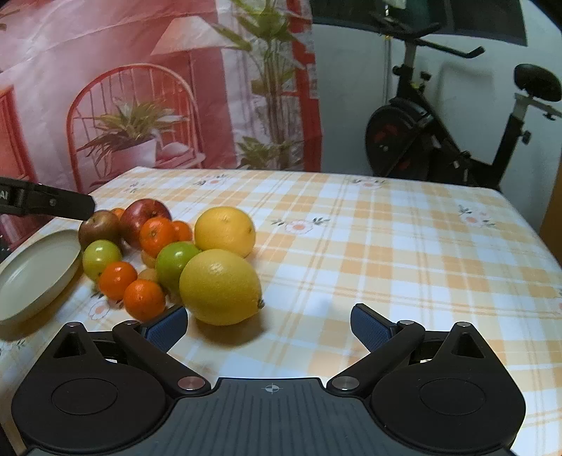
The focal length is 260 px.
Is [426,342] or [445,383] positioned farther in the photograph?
[426,342]

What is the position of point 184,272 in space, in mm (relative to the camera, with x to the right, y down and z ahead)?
(-60, 20, 179)

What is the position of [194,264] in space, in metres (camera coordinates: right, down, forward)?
(-0.052, 0.014, 0.178)

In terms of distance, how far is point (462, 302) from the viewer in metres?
0.174

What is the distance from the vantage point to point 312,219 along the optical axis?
0.314m

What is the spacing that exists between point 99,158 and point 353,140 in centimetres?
130.8

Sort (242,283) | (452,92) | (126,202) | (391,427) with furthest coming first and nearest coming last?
(452,92)
(126,202)
(242,283)
(391,427)

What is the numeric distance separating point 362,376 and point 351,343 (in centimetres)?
11.8

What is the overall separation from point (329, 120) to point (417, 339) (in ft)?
4.693

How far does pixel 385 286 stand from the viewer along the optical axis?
0.207 metres

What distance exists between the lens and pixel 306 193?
37.5 centimetres

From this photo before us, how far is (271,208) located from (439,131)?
1001 mm

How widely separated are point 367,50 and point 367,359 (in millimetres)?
1664

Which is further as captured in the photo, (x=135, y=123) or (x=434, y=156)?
(x=434, y=156)

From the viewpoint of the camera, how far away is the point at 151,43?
0.526 m

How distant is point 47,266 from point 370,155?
1.487m

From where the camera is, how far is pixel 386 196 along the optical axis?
0.344 metres

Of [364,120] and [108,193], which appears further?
[364,120]

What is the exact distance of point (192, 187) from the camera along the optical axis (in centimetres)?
44.9

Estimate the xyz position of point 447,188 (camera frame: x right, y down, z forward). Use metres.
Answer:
(0.298, -0.094, 0.357)

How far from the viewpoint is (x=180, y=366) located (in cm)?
6.4

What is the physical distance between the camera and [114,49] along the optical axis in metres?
0.475

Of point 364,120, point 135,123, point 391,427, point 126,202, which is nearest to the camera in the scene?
point 391,427
